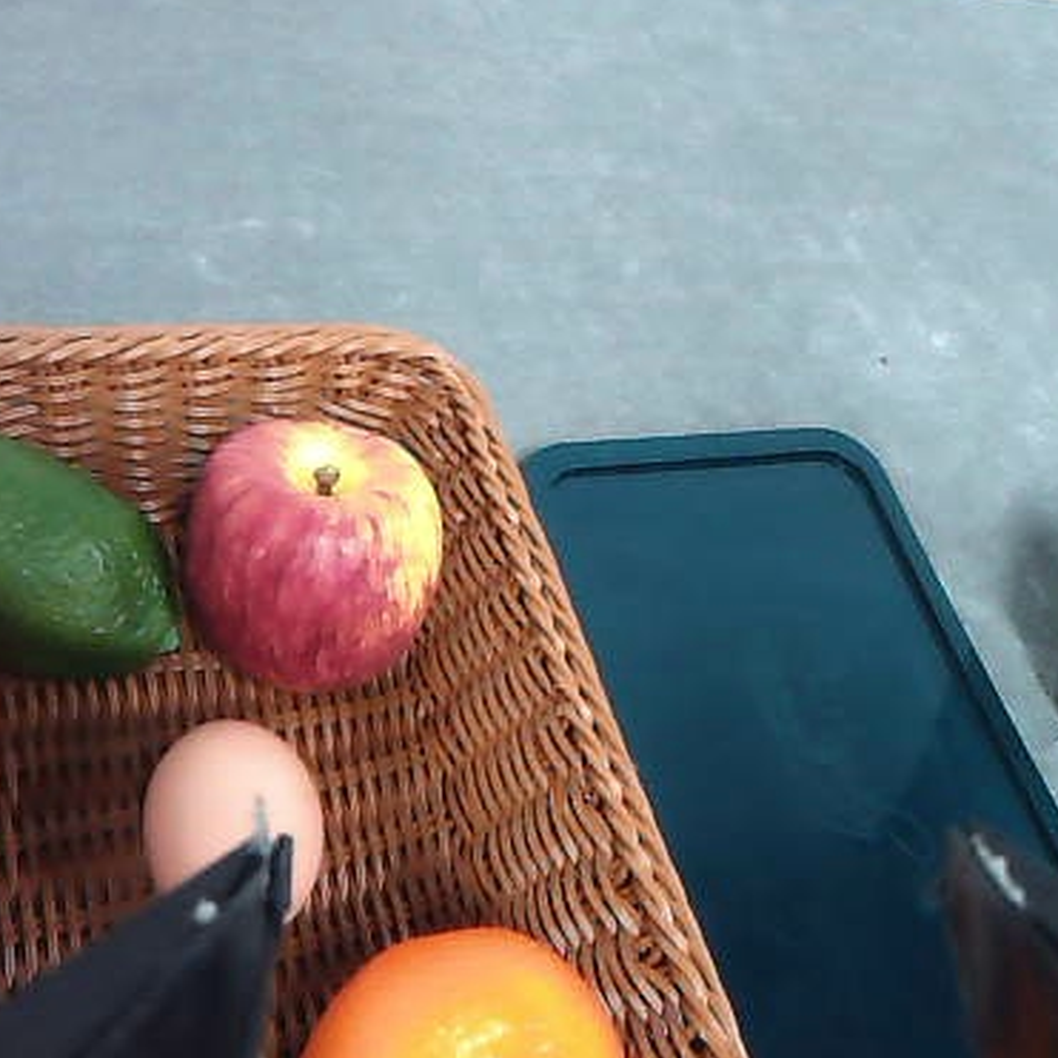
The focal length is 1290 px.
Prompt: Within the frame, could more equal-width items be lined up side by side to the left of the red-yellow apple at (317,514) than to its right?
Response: no

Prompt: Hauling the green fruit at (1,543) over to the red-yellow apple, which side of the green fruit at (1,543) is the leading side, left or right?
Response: right

